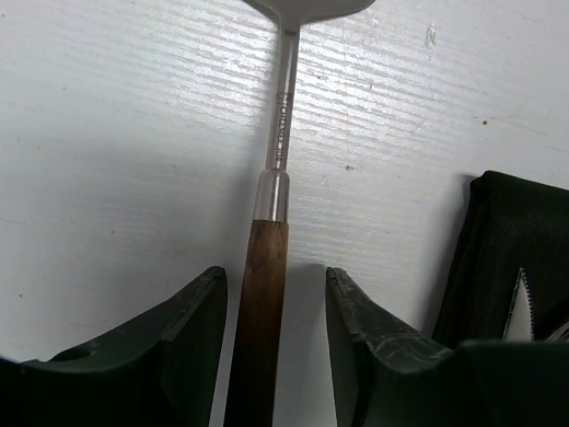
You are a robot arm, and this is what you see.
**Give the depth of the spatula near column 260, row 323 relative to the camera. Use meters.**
Roughly 0.115 meters.

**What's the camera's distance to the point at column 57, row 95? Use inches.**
Roughly 5.3 inches.

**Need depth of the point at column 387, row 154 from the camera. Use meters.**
Roughly 0.151 meters.

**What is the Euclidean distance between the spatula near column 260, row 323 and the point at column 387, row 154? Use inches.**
Roughly 2.9 inches.

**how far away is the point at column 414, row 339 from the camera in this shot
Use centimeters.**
Roughly 8.2 centimeters.

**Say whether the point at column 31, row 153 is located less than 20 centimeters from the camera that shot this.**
Yes.

